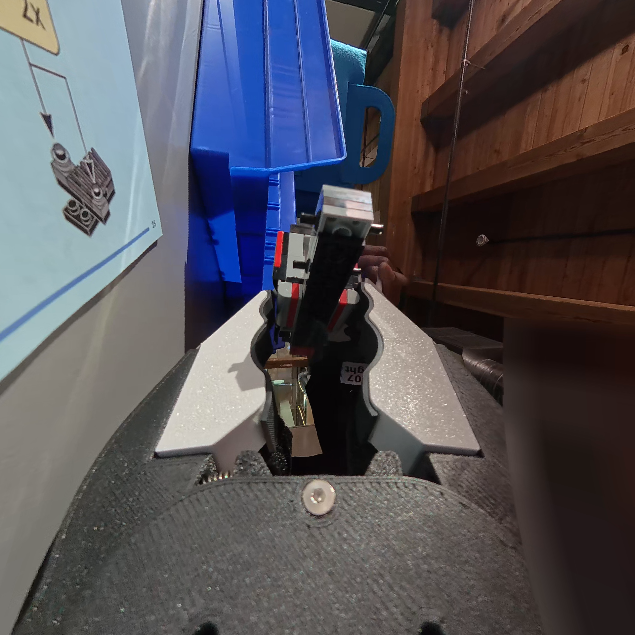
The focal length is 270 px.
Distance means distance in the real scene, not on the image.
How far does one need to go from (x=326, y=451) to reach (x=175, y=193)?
0.299m

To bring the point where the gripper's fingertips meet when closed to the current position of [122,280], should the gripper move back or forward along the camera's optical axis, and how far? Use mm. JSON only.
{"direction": "back", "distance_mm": 67}

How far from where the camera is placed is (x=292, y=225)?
149 millimetres

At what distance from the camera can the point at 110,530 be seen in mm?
49

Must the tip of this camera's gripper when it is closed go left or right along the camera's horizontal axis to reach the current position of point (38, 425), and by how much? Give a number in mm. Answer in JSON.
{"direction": "left", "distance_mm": 54}

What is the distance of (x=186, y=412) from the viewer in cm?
7.1

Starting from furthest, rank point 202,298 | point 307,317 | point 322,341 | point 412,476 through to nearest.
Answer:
point 202,298 → point 322,341 → point 307,317 → point 412,476

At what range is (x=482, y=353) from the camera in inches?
72.14

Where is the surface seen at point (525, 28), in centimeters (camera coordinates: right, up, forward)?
(180.2, 250.8, 231.3)

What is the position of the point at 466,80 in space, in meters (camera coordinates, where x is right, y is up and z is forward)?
(1.646, 2.621, 2.951)

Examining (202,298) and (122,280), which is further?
(202,298)

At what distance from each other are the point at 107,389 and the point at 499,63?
13.463ft

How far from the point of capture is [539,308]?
2.203 metres

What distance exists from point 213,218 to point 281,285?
0.496 ft

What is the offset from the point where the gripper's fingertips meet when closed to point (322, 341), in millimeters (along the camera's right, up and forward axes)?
(3, -31, 7)

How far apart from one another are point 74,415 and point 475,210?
392.5cm

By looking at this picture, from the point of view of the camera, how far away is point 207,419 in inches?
2.71

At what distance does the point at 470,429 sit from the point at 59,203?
0.105 metres

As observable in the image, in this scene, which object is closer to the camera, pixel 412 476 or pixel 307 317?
pixel 412 476

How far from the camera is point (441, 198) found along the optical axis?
131.41 inches

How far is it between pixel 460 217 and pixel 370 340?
4.032 metres

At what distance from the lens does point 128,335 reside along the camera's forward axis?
89mm

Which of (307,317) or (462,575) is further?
(307,317)

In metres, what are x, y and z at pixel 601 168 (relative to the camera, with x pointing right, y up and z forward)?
(2.172, 1.137, 2.038)

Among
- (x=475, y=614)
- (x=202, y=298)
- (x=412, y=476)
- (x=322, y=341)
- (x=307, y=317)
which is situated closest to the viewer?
(x=475, y=614)

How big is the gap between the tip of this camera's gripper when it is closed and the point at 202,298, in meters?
0.115

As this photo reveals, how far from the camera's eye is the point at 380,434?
0.230ft
